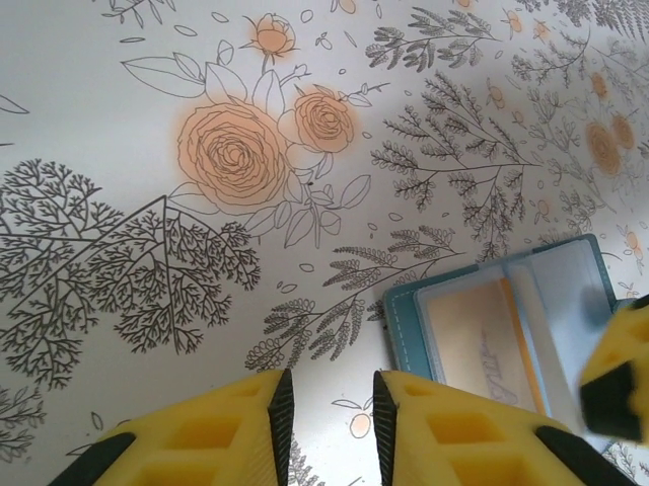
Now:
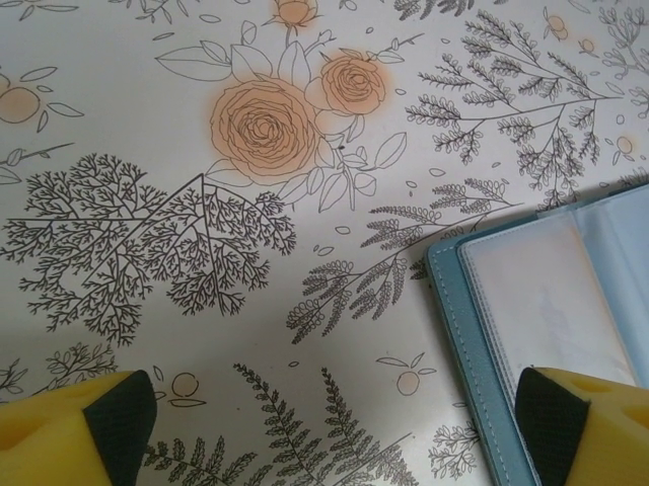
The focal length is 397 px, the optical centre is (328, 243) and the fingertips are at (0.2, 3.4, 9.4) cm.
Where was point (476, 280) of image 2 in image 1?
[427, 325]
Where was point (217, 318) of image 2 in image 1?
[171, 356]
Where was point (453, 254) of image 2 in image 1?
[409, 299]
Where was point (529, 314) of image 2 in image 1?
[470, 358]
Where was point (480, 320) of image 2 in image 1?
[429, 364]
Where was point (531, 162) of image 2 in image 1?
[473, 215]
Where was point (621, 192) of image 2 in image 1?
[541, 251]
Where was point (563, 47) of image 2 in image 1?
[500, 115]
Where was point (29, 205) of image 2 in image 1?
out of view
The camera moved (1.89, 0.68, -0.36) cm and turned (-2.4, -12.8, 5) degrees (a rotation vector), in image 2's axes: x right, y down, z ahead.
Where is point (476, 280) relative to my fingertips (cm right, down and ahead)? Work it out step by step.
Match in image 1: (427, 325)
Lens distortion: small
Without the rotation = (427, 325) rotated by (2.4, 12.8, -5) degrees = (534, 301)
Disparity in x = 534 - 476 = 58 px
Pixels from centre = 534 - 328 = 206 px
Depth = (focal length * move right - pixels from centre * move ahead) / disparity = (397 * 1.89 - 206 * (-0.36)) / 58 = (750.33 - (-74.16)) / 58 = 824.49 / 58 = 14.2 cm
Right of the camera = (x - centre x) * depth / focal length = (476 - 328) * 14.2 / 397 = 5.3 cm
Down from the camera = (y - centre y) * depth / focal length = (280 - 243) * 14.2 / 397 = 1.3 cm
Offset = (right, down, depth) - fingertips = (5.3, 1.3, 14.2) - (0.2, 3.4, 9.4) = (5.1, -2.1, 4.8) cm
Would the fingertips close on that exact spot? no
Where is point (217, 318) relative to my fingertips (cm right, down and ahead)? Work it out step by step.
Match in image 1: (171, 356)
Lens distortion: small
Without the rotation = (171, 356) rotated by (2.4, 12.8, -5) degrees = (277, 341)
Disparity in x = 277 - 217 = 60 px
Pixels from centre = 277 - 328 = -51 px
Depth = (focal length * move right - pixels from centre * move ahead) / disparity = (397 * 1.89 - (-51) * (-0.36)) / 60 = (750.33 - 18.36) / 60 = 731.97 / 60 = 12.2 cm
Right of the camera = (x - centre x) * depth / focal length = (217 - 328) * 12.2 / 397 = -3.4 cm
Down from the camera = (y - centre y) * depth / focal length = (318 - 243) * 12.2 / 397 = 2.3 cm
Offset = (right, down, depth) - fingertips = (-3.4, 2.3, 12.2) - (0.2, 3.4, 9.4) = (-3.6, -1.1, 2.8) cm
Would the fingertips close on that exact spot? no
